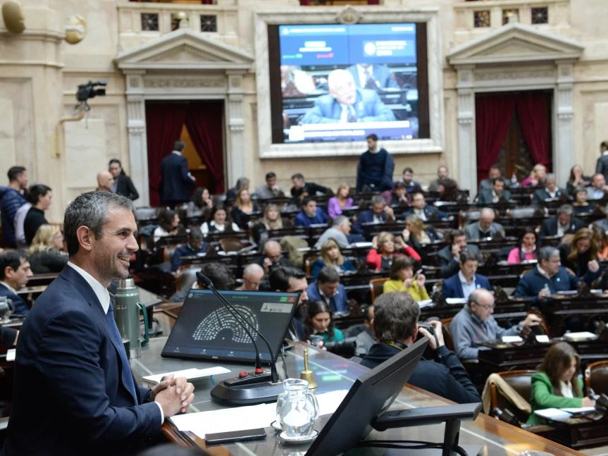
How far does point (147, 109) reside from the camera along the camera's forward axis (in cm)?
1571

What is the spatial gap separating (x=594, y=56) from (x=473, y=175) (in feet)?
10.1

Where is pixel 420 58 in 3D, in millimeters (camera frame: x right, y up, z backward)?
(2131, 3094, -16274)

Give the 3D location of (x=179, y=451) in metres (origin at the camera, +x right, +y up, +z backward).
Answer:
(-0.17, -0.30, -1.21)

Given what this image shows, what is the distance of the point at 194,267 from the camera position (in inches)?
354

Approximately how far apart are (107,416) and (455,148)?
14770 millimetres

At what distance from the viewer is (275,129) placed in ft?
52.0

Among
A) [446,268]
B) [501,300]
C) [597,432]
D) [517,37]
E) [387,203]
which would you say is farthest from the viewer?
[517,37]

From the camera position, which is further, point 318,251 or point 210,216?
point 210,216

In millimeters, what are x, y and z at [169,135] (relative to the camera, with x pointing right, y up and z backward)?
(-2394, 1642, -15942)

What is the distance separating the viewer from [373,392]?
7.16 ft

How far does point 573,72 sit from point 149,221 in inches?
342

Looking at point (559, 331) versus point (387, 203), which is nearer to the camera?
point (559, 331)

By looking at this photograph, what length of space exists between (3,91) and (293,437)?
9780mm

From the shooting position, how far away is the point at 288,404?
2.43 meters

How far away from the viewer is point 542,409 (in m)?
5.23

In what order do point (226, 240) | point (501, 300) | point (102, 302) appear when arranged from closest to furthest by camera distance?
point (102, 302)
point (501, 300)
point (226, 240)

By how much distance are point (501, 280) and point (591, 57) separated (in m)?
8.40

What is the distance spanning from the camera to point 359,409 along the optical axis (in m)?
2.18

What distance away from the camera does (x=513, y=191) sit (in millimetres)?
14439

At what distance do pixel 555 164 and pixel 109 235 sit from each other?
15.3m

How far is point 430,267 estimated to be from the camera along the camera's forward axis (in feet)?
31.8
